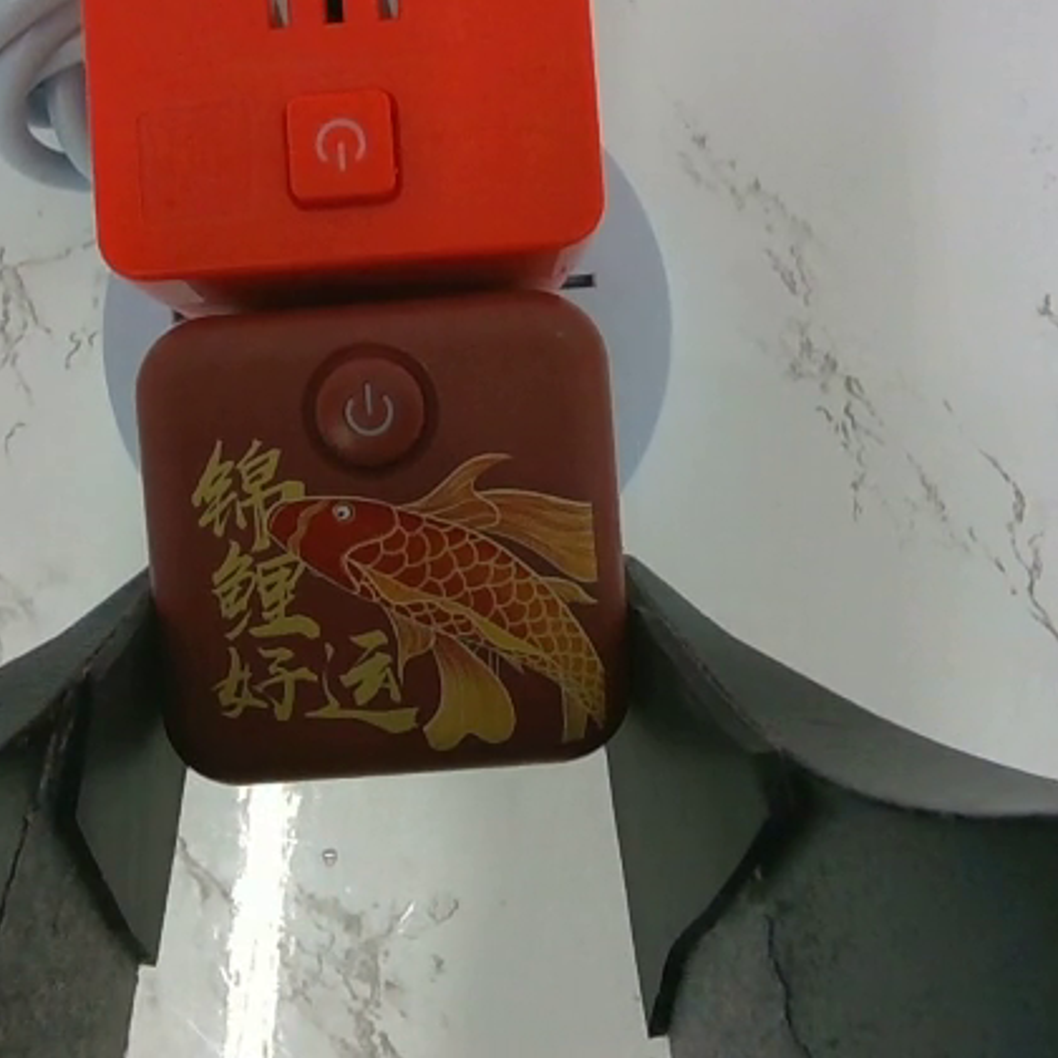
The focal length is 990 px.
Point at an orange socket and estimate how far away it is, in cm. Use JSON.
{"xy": [338, 41], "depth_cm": 10.3}
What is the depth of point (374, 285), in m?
0.11
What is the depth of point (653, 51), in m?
0.20
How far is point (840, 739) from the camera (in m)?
0.08
